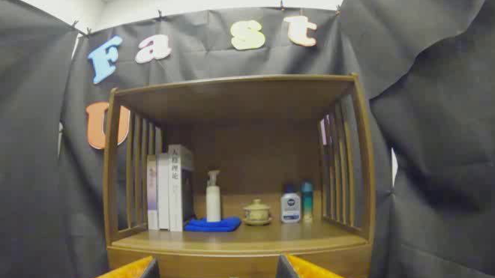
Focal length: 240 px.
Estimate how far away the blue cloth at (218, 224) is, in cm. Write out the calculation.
True size ≈ 14.8 cm
Opposite edges: (185, 226), (239, 224)
Apparent size = √((239 − 185)² + (226 − 224)²) = 54 px
Distance = focal length × true size ÷ apparent size = 240 × 14.8 ÷ 54 = 65.8 cm
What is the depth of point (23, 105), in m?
0.875
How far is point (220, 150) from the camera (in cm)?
80.5
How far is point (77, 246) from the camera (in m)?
1.093
